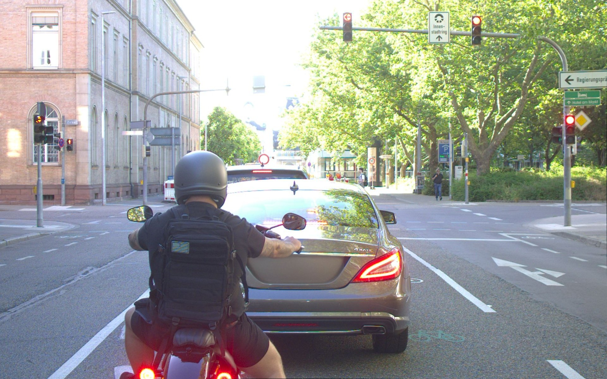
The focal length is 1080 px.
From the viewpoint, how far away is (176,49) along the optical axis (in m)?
74.8

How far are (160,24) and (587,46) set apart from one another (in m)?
28.3

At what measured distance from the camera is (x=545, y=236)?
1042 inches

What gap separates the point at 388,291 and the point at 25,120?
140ft

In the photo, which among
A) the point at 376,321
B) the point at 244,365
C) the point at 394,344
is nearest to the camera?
the point at 244,365

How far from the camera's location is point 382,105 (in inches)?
2857

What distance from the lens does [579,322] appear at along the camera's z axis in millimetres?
11193

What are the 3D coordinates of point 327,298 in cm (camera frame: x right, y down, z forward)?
(19, 82, 793)

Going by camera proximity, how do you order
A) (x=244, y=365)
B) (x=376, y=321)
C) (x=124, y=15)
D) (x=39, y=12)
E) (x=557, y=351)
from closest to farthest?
(x=244, y=365), (x=376, y=321), (x=557, y=351), (x=39, y=12), (x=124, y=15)

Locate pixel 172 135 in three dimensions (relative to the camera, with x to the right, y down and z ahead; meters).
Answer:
(-7.70, -2.95, 64.73)

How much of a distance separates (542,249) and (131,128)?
38.1 metres

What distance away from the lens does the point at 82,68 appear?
158ft

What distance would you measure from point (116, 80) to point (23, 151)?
257 inches

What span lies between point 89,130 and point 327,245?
41.6m

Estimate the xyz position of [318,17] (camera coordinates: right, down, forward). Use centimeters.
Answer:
(116, -1160, 7512)

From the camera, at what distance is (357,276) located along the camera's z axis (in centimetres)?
792

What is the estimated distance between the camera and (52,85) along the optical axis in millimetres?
48369

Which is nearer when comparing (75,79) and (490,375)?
(490,375)

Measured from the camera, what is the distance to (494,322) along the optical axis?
10.9 metres

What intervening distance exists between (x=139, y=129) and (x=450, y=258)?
42924 millimetres

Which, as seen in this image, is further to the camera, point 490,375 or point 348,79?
point 348,79

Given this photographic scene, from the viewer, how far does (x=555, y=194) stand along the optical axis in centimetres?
5228
